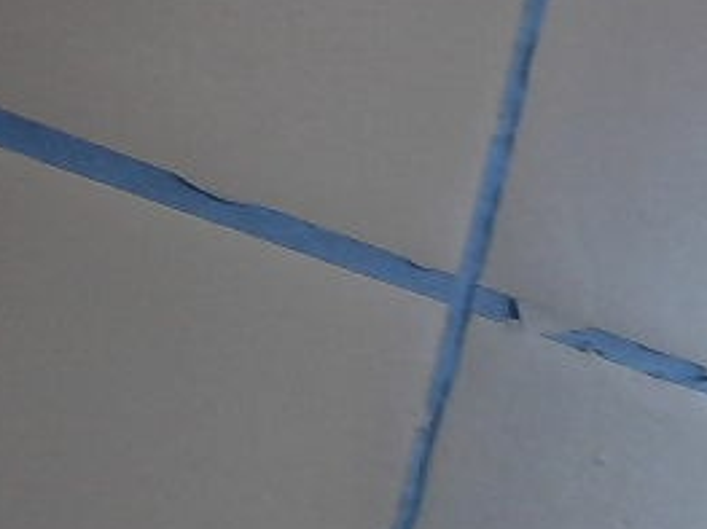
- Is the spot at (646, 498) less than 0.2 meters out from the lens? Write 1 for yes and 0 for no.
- 0
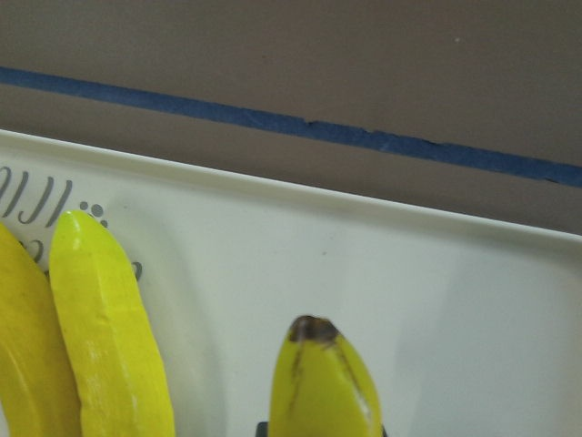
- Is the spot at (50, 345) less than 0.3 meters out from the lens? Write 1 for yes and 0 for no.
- 1
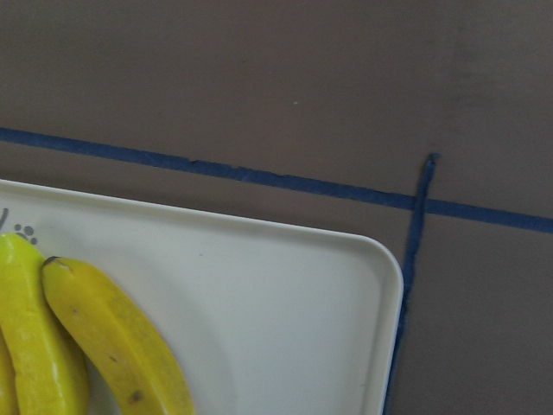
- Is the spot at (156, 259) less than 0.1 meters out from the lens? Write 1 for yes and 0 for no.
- 0
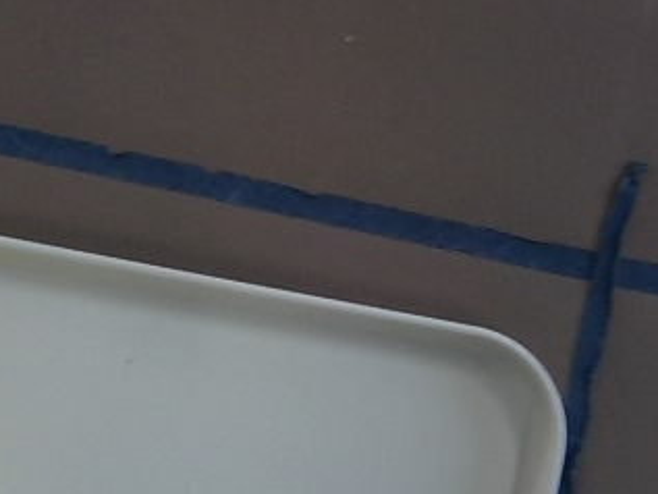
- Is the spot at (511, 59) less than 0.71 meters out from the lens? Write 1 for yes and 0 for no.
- 1
